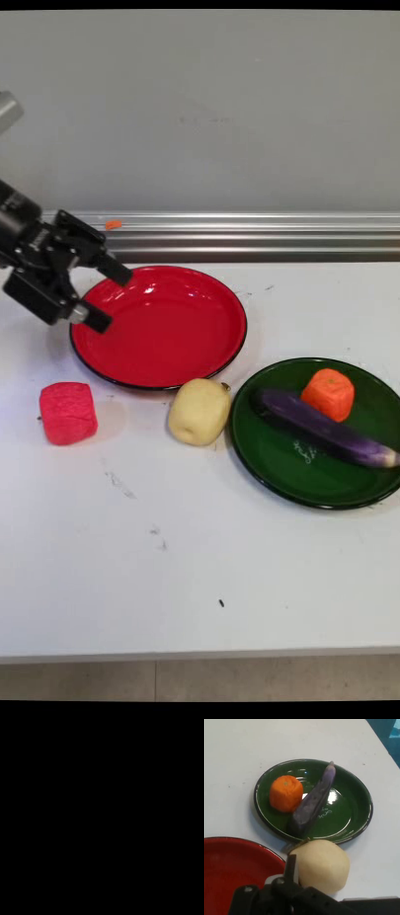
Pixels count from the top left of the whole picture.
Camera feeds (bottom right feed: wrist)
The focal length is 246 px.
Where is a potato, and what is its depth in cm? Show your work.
Pixel: (322, 864)
Edge pixels: (314, 840), (332, 895)
Size in the image = √((332 - 314)² + (895 - 840)²) = 58 px
Real size ≈ 8.1 cm
Distance = focal length · real size / size in the image = 246 · 8.1 / 58 = 34.4 cm
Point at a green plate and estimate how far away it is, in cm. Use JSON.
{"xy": [354, 826], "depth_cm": 46.0}
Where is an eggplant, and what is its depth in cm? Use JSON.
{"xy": [311, 804], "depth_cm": 43.9}
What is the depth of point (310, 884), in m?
0.340
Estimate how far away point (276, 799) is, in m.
0.449
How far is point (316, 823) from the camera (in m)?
0.462
